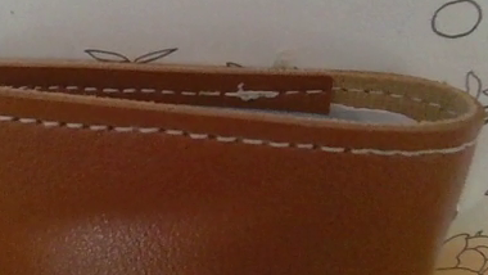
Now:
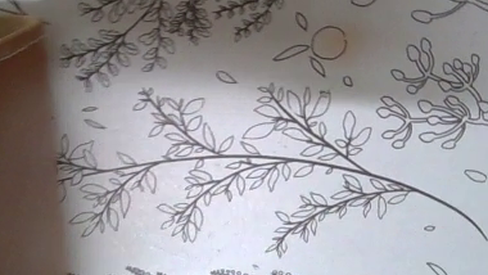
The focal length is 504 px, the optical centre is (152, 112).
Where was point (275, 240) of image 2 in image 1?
out of view
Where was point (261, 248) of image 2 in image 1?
out of view
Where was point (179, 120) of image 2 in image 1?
out of view
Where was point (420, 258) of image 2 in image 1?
out of view
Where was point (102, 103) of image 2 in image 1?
out of view
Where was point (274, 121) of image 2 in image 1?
out of view
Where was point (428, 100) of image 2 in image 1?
out of view
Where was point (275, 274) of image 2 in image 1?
out of view
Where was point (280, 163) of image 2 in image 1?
out of view
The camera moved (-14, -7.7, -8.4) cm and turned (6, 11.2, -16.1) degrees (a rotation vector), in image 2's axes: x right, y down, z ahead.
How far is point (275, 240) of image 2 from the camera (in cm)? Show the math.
In image 1: out of view, so can't triangulate
Depth by eye ≈ 14.8 cm
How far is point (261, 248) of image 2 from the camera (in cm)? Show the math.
In image 1: out of view, so can't triangulate
Depth by eye ≈ 14.9 cm
